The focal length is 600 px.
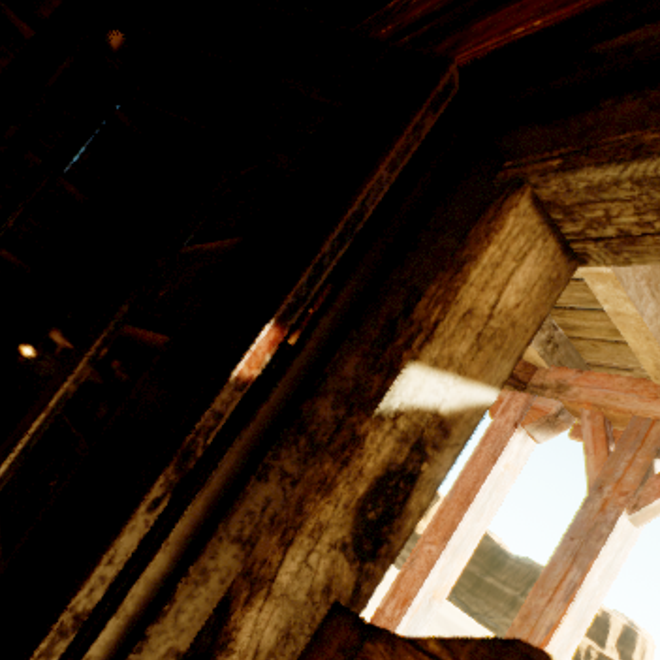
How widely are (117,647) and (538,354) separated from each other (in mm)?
2496

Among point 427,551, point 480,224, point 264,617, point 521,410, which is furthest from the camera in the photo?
point 521,410

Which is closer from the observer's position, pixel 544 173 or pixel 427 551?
pixel 544 173

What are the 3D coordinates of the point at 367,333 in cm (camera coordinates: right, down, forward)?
(5, 1, 73)

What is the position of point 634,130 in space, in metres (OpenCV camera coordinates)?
(0.32, -0.20, 0.65)

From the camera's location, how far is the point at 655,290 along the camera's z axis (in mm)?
2084

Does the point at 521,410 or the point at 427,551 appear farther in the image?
the point at 521,410

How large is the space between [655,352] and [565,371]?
60 centimetres

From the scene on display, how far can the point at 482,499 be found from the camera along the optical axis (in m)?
2.65

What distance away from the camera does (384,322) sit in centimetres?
74

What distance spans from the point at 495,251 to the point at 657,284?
64.4 inches

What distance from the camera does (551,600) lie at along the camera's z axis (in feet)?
6.68

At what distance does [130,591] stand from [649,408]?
224 cm

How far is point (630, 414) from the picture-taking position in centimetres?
234

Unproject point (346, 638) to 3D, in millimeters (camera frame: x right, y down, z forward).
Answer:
(17, 324, 586)

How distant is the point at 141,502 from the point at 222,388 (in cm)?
14

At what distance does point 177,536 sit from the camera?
0.65m

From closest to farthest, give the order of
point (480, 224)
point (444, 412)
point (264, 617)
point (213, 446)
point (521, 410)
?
1. point (264, 617)
2. point (213, 446)
3. point (444, 412)
4. point (480, 224)
5. point (521, 410)

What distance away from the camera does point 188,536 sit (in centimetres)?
66

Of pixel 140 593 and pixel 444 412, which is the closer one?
pixel 140 593

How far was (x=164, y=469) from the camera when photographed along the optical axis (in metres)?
0.62

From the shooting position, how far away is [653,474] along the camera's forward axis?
7.05 ft

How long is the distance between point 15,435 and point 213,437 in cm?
23
